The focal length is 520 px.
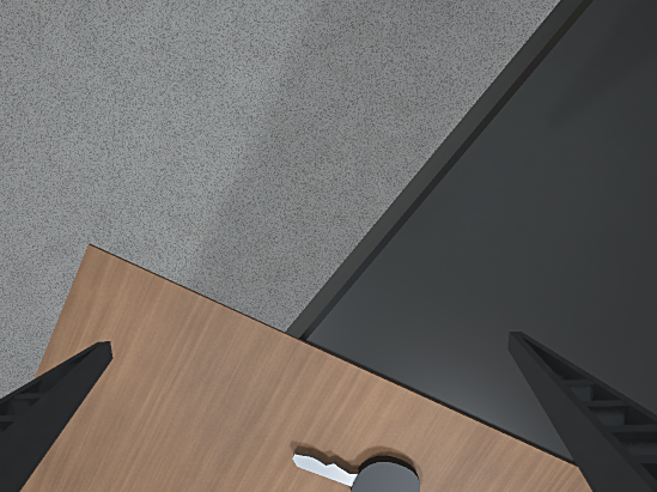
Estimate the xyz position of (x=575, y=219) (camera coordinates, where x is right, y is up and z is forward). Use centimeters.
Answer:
(8.4, 0.9, 17.4)

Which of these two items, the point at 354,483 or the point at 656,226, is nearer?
the point at 656,226

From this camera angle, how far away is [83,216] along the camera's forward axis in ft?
3.633

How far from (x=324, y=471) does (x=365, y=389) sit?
36mm

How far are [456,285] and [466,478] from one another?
8.0cm

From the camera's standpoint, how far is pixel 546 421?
7.74 inches

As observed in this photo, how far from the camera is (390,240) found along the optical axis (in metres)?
0.176

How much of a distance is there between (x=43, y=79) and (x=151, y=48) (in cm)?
22.5

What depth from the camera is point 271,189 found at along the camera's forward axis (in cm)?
109.1

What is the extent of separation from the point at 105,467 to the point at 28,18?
1.073 m

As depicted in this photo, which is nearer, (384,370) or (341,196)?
(384,370)

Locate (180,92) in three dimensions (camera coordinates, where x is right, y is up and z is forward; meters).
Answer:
(-0.297, 0.307, 1.036)

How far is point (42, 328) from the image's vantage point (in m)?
1.180

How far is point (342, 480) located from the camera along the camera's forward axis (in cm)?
19.8

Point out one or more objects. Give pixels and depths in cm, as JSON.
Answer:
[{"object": "key", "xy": [370, 483], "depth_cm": 19.8}]

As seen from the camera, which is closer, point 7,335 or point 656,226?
point 656,226

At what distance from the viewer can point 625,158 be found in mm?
169

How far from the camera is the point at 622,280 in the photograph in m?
0.181
